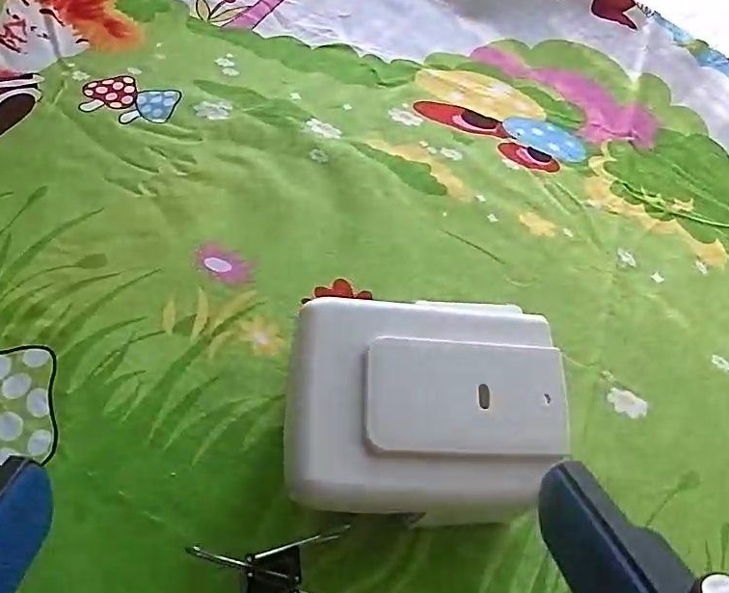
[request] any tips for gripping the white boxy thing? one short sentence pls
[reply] Close the jaws on two opposite sides of its body and squeeze only as hard as needed, since the smooth surface could slip.
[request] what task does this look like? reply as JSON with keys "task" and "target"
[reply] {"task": "probably reaching in to grasp an object", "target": "white boxy plastic object"}
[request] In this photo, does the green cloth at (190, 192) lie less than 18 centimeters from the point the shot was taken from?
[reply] nope
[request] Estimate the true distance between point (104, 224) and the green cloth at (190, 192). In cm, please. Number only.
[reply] 4.4
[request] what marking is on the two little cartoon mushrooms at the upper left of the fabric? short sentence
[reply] Their red and blue caps are covered in light polka dots.
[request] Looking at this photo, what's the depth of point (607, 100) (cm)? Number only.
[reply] 38.7
